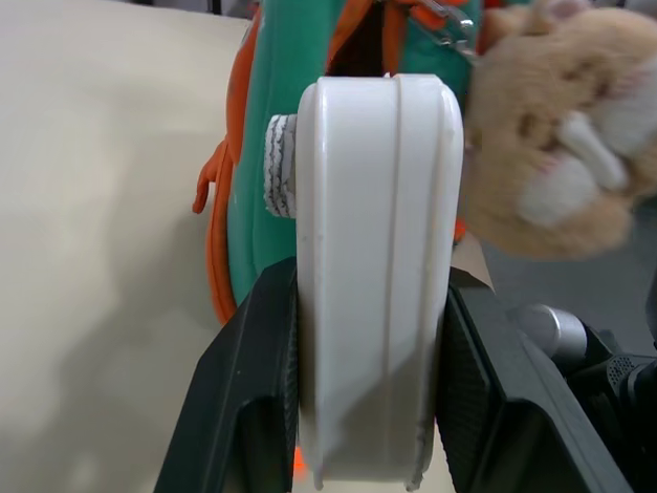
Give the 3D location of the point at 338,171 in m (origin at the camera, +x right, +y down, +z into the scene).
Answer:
(0.002, -0.012, 0.068)

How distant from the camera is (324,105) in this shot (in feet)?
0.226

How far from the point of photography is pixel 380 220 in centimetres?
6.8

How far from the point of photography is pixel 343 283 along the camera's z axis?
6.9 cm

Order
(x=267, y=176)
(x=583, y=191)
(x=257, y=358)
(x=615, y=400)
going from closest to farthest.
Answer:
(x=257, y=358) < (x=267, y=176) < (x=583, y=191) < (x=615, y=400)

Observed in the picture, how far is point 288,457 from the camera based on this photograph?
6.3cm

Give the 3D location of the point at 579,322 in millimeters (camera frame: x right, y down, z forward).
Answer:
(278, 84, 451)

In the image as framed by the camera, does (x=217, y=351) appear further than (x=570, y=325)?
No

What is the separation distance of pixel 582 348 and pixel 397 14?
0.430 metres

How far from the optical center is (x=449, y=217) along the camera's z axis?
0.069m

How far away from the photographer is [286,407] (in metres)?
0.059

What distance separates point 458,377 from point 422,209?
2.7 cm

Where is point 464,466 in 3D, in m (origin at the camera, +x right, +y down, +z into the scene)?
(0.021, 0.034, 0.063)

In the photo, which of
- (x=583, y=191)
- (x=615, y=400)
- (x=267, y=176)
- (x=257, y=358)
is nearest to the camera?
(x=257, y=358)

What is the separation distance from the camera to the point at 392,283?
0.069 meters

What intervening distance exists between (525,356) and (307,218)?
0.131 feet

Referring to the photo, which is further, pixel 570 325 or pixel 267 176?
pixel 570 325

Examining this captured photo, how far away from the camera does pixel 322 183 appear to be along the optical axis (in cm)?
6.8

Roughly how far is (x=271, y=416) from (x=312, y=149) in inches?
1.64

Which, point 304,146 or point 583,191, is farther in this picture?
point 583,191

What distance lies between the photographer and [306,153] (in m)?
0.070

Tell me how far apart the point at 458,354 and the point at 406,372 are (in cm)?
1.1

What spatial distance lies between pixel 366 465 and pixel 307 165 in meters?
0.056
